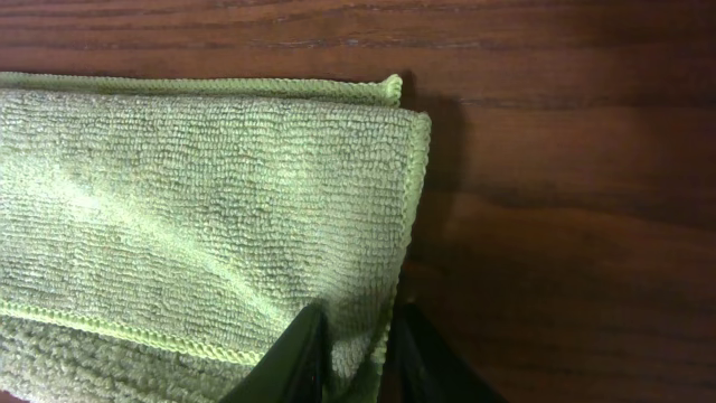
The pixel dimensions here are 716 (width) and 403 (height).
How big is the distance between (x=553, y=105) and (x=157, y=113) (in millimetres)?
115

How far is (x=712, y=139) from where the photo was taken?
0.278 feet

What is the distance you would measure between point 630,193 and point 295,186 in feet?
0.278

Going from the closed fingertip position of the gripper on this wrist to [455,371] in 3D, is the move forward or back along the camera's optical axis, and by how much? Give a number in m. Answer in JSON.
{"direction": "back", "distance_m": 0.031}

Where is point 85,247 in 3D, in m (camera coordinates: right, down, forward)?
(-0.089, 0.016, 0.118)

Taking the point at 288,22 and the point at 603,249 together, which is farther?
the point at 288,22

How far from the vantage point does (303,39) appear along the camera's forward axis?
11.8cm

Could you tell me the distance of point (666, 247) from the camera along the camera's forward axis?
3.34 inches

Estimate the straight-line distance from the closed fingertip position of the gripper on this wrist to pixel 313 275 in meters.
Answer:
0.018

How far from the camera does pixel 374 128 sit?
96mm

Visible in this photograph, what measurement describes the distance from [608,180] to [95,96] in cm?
15.6

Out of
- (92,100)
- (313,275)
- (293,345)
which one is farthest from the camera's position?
(92,100)

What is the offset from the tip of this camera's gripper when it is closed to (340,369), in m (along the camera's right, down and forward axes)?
(-0.003, 0.008, -0.004)

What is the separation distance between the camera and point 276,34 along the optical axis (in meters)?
0.121

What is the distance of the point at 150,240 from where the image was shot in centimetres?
11.4

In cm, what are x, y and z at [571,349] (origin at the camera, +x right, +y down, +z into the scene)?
(5.3, 3.7, 8.8)

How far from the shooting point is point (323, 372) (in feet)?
0.293

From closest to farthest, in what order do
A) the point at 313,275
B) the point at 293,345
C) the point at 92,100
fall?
the point at 293,345, the point at 313,275, the point at 92,100

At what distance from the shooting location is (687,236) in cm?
8.4

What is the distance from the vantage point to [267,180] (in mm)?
103

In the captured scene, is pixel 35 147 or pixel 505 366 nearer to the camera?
pixel 505 366

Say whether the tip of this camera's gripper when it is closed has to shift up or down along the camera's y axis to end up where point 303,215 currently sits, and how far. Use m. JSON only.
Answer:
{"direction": "up", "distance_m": 0.031}

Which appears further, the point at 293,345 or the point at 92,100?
the point at 92,100

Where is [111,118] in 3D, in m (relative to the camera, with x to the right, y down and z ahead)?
(-0.078, -0.026, 0.116)

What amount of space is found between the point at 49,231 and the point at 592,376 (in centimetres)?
16.7

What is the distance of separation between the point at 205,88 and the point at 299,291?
0.253ft

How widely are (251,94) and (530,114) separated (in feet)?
0.279
